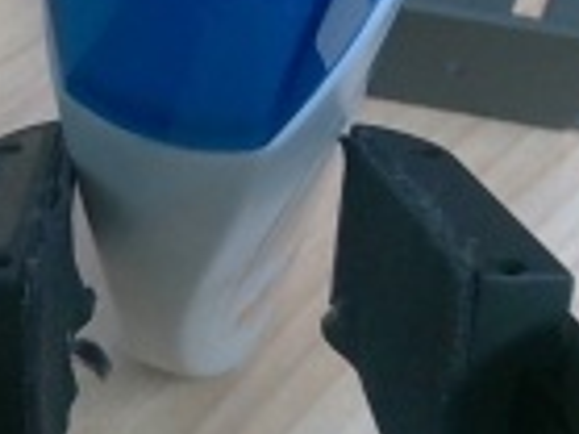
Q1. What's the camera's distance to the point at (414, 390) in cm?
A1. 9

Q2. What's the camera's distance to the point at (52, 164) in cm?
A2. 10

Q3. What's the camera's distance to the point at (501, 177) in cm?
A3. 22

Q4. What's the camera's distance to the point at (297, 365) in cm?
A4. 20

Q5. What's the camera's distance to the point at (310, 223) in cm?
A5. 22

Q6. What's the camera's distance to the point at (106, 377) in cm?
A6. 20

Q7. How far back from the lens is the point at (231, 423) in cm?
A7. 20

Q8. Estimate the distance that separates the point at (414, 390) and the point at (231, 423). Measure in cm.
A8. 11

